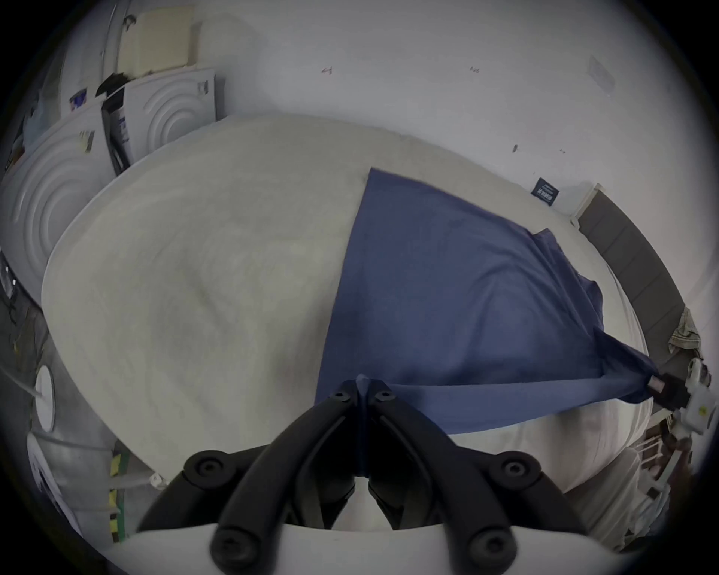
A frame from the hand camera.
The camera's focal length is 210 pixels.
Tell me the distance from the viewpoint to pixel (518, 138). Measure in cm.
~68.6 cm
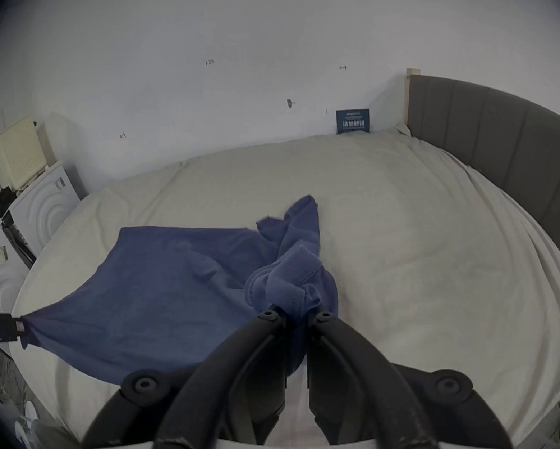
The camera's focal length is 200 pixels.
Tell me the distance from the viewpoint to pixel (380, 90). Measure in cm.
~78.6 cm
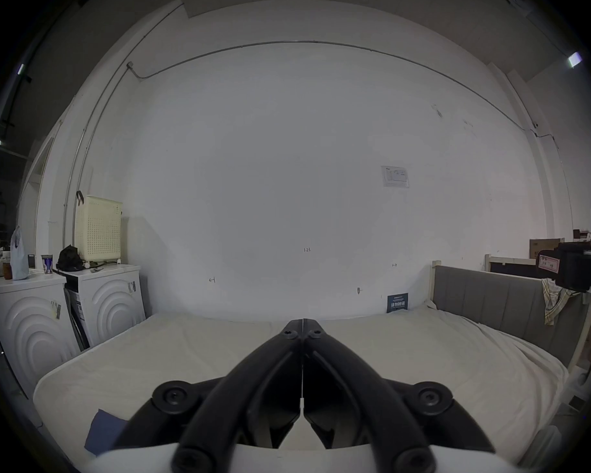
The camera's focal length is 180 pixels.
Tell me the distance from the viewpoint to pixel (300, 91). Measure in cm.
~120.0 cm
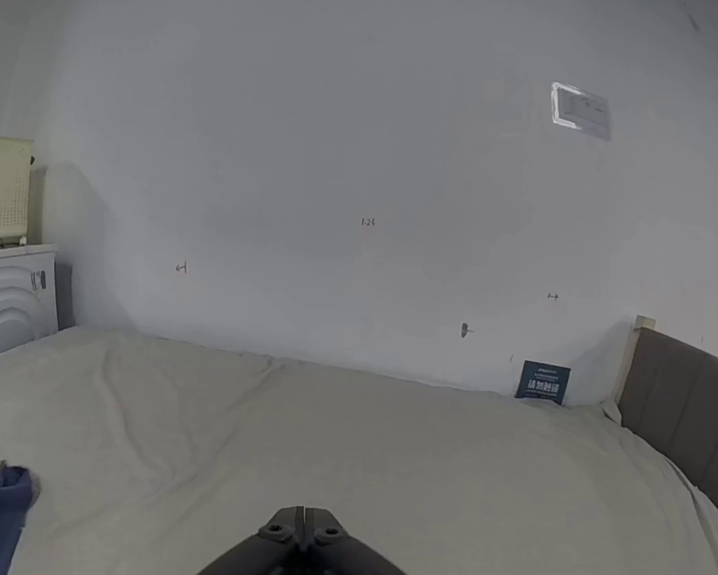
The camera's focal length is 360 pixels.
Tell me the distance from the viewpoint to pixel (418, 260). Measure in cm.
~108.7 cm
